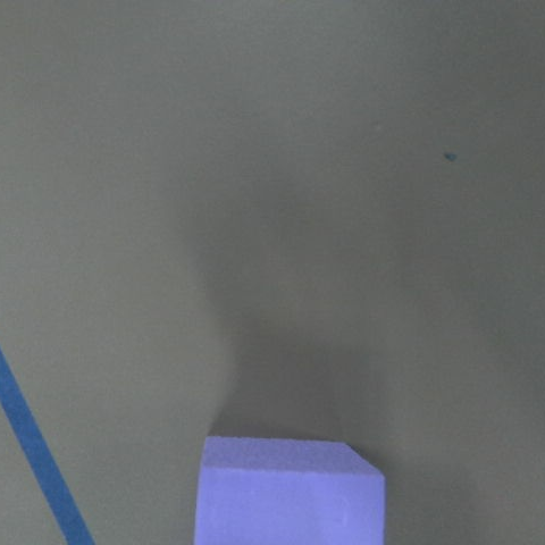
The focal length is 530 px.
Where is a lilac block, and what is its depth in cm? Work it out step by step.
Location: (268, 491)
Edges: (198, 491), (384, 491)
Span in the image = 384 - 198 = 186 px
Actual span ≈ 6.1 cm
Distance = focal length × actual span / span in the image = 530 × 6.1 / 186 = 17.4 cm
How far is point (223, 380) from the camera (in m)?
0.239
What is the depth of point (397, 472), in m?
0.236
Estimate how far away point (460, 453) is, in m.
0.237
